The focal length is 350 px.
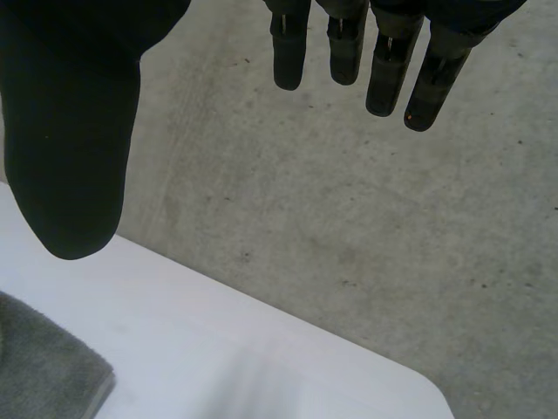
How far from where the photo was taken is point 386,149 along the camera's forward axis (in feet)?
2.053

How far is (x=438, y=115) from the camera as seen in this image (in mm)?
603

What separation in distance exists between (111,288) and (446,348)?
2.049 feet

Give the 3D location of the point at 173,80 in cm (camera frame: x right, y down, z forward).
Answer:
(-20.1, -24.6, 67.0)

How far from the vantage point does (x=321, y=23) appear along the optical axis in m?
0.611

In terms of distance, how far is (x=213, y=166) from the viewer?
0.682m

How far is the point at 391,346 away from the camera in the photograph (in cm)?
67.8

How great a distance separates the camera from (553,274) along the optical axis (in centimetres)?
61.1

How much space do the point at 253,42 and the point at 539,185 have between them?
57.0 centimetres

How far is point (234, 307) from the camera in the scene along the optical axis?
64.1cm

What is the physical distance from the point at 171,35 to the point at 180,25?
0.025 m

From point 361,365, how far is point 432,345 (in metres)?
0.155

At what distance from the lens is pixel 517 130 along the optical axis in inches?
23.06

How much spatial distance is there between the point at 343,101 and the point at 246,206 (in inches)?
10.64

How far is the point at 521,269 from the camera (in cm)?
61.9

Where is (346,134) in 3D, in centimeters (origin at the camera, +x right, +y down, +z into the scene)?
(13.0, -13.2, 63.3)

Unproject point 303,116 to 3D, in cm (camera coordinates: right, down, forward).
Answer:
(5.2, -16.8, 64.1)

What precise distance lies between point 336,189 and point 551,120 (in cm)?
37.6
